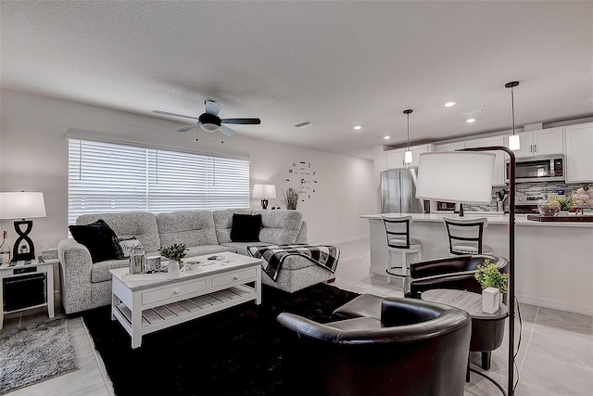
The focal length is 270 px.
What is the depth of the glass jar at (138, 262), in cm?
248.2
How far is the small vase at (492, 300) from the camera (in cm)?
156.2
